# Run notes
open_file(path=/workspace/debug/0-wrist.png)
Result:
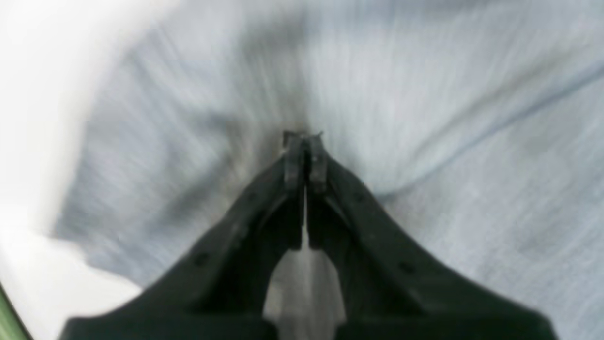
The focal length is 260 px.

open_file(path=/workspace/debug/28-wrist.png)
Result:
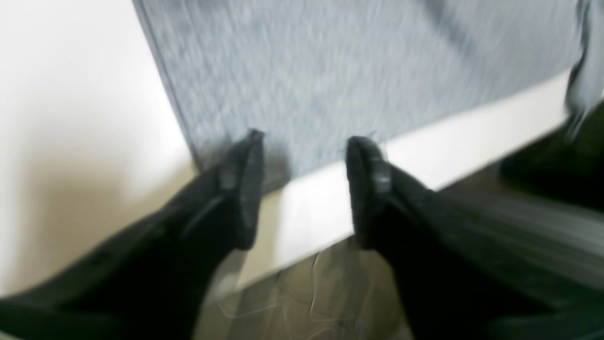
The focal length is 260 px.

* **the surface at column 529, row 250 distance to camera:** 11.3 inches
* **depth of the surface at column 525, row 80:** 9.5 inches
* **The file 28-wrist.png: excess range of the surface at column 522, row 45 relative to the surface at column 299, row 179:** 2.0 inches
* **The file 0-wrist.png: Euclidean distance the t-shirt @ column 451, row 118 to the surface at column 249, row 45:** 4.8 inches
